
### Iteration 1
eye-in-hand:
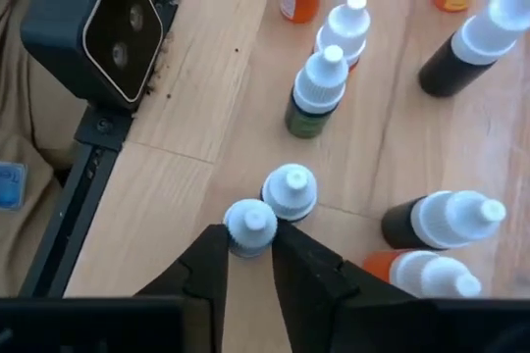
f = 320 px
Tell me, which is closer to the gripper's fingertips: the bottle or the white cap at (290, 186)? white cap

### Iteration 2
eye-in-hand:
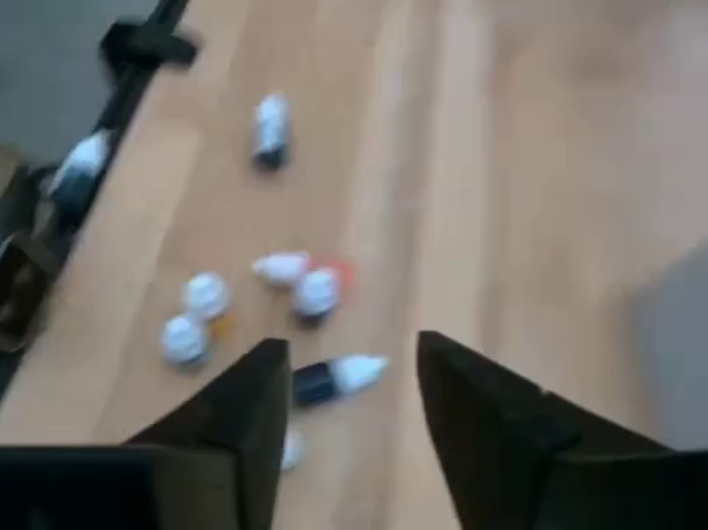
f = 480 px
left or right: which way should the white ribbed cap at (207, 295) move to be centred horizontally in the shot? right
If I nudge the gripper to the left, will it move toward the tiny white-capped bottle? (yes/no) Yes.
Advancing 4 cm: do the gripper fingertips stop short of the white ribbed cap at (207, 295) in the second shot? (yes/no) Yes.
